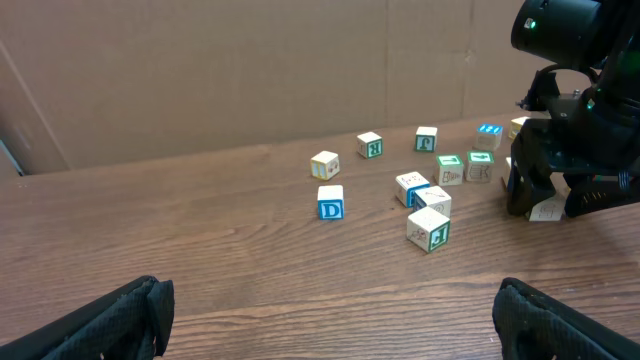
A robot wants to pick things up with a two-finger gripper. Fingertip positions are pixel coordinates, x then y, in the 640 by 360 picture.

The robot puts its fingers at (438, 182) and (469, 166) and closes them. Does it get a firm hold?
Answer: No

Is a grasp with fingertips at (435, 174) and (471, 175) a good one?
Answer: No

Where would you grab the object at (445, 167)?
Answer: [[430, 164], [454, 188]]

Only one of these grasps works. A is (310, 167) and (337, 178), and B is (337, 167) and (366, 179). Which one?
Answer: A

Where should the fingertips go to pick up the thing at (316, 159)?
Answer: [[304, 173], [346, 168]]

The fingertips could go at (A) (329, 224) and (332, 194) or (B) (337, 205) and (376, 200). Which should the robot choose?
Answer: A

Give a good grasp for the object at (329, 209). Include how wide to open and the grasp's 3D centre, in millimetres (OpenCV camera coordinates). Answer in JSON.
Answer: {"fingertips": [[312, 208], [352, 207]], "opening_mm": 50, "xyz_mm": [14, 34, 399]}

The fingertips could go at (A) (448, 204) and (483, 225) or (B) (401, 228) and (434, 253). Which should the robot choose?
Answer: B

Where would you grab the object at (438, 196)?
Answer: [[401, 220], [467, 233]]

